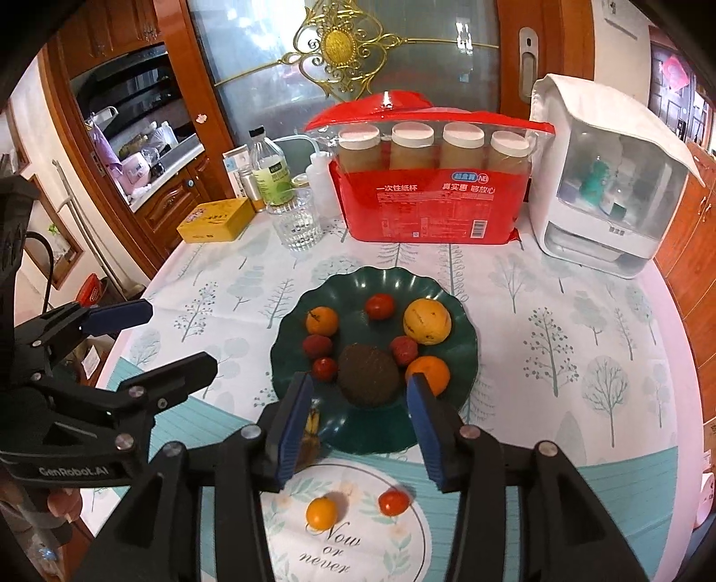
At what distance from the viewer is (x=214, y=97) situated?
16.69 inches

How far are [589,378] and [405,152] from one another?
0.377 metres

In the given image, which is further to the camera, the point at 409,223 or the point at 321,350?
the point at 409,223

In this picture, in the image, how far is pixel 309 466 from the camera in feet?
0.846

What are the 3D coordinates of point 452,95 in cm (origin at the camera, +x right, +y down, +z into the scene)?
(17.8, -40.6, 38.2)

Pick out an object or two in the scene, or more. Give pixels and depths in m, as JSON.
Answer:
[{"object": "cherry tomato", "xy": [393, 502], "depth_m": 0.207}]

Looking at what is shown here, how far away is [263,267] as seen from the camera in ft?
1.501

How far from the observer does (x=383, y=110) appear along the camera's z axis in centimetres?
28.1

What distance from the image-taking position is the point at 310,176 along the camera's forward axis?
45.2cm

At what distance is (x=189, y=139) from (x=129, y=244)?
2.577ft

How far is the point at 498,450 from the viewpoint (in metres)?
0.066

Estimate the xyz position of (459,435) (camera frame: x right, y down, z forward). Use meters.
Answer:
(0.032, 0.040, 0.076)

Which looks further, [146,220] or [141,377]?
[146,220]

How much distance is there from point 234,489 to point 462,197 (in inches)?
15.30

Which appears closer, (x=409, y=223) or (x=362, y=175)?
(x=362, y=175)

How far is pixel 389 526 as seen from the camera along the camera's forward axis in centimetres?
20.8

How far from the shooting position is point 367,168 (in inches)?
12.75

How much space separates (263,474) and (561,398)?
13.18 inches
